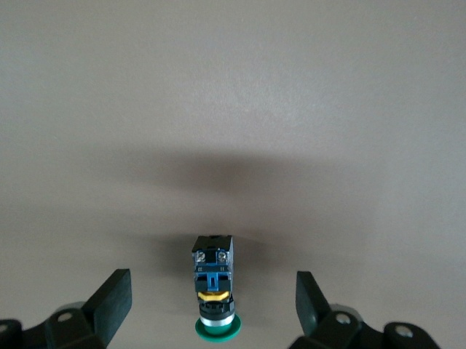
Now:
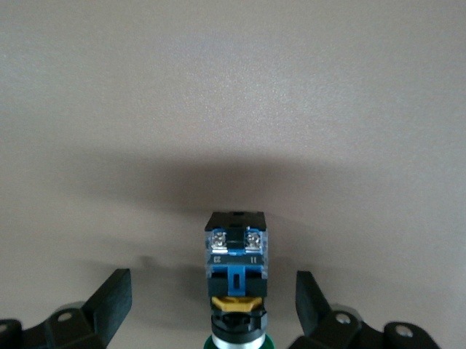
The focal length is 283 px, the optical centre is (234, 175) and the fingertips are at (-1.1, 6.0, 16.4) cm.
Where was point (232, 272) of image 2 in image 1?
[209, 276]
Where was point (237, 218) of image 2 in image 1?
[213, 241]
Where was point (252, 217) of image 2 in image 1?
[222, 240]
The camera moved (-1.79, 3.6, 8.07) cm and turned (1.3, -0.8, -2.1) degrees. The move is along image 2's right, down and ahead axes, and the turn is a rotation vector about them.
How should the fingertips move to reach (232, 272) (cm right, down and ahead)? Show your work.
Match in image 1: (209, 276)
Lens distortion: small
Without the rotation = (209, 276) rotated by (-1.3, 0.8, 2.1) degrees = (209, 282)
Parallax in x = 209 - 232 = -23 px
Pixels from centre = 209 - 234 = -25 px
Depth = (focal length * move right - pixels from centre * move ahead) / parallax = (283 * (-1.79) - (-25) * 8.07) / (-23) = (-506.57 - (-201.75)) / (-23) = -304.82 / (-23) = 13.3 cm
Right of the camera = (x - centre x) * depth / focal length = (232 - 234) * 13.3 / 283 = -0.1 cm
Down from the camera = (y - centre y) * depth / focal length = (272 - 175) * 13.3 / 283 = 4.6 cm
From the fingertips = (right, down, depth) - fingertips = (-0.1, 4.6, 13.3) - (-1.1, 6.0, 16.4) = (1.0, -1.4, -3.1) cm
If I closed now, would that point be between the fingertips? maybe
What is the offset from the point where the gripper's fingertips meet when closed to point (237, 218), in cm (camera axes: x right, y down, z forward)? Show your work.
Match in image 1: (213, 241)
Lens distortion: small
Without the rotation = (213, 241) rotated by (-1.3, 0.8, 2.1) degrees = (214, 247)
Parallax in y = 247 - 218 = 29 px
Pixels from centre = 247 - 175 = 72 px
Depth = (focal length * move down - pixels from centre * move ahead) / parallax = (283 * 3.6 - 72 * 8.07) / 29 = (1018.8 - 581.04) / 29 = 437.76 / 29 = 15.1 cm
Right of the camera = (x - centre x) * depth / focal length = (237 - 234) * 15.1 / 283 = 0.2 cm
Down from the camera = (y - centre y) * depth / focal length = (218 - 175) * 15.1 / 283 = 2.3 cm
From the fingertips = (right, down, depth) - fingertips = (0.2, 2.3, 15.1) - (-1.1, 6.0, 16.4) = (1.3, -3.7, -1.3) cm
If I closed now, would that point be between the fingertips? no
